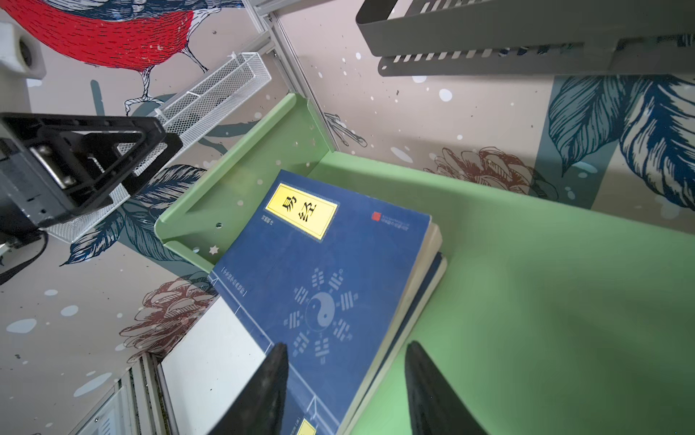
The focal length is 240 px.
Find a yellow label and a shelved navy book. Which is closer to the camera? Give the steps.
Yellow label: pixel (298, 207), depth ≈ 23.0 cm
Shelved navy book: pixel (329, 260), depth ≈ 18.6 cm
Compare the depths: 18.6 < 23.0
Closer: shelved navy book
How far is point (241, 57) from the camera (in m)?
0.531
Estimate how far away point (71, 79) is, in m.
0.411
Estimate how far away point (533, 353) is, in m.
0.133
